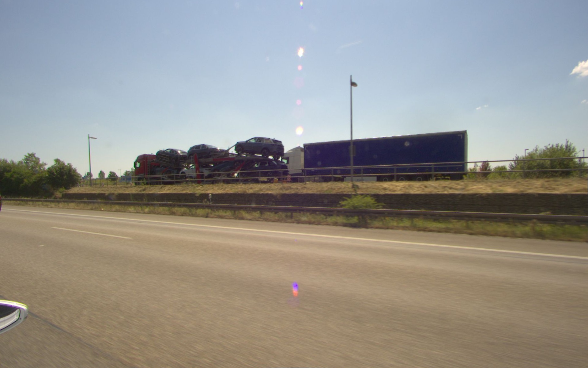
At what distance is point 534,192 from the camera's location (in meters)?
12.5

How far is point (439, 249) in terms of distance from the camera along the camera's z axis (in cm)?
815

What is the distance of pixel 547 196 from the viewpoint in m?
12.2

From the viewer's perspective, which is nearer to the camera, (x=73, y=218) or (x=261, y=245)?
(x=261, y=245)

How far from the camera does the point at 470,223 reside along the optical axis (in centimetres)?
1160

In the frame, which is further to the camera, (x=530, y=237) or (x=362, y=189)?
(x=362, y=189)

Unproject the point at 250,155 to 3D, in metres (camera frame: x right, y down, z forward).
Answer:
(-3.80, -2.85, 26.16)

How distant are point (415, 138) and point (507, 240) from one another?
1513cm

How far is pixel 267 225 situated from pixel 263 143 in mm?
13002

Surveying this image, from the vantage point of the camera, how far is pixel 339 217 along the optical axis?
47.2 feet

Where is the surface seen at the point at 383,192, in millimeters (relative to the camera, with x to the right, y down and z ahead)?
(4841, 135, 16243)

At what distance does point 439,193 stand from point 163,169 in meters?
28.4

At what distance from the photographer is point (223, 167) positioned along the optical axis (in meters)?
28.1

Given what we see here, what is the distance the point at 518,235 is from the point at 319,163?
1901 cm

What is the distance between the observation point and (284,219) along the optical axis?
50.0ft

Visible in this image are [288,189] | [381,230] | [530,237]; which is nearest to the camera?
[530,237]

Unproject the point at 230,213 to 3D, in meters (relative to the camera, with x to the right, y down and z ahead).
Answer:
(-3.73, 1.34, 17.56)

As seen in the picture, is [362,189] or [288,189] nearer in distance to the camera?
[362,189]

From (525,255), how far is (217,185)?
20692 mm

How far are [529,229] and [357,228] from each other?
6026 mm

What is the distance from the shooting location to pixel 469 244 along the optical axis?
8984mm

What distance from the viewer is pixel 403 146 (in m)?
24.1

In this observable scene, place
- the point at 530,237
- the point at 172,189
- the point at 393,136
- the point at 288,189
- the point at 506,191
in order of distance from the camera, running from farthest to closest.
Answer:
the point at 172,189, the point at 393,136, the point at 288,189, the point at 506,191, the point at 530,237
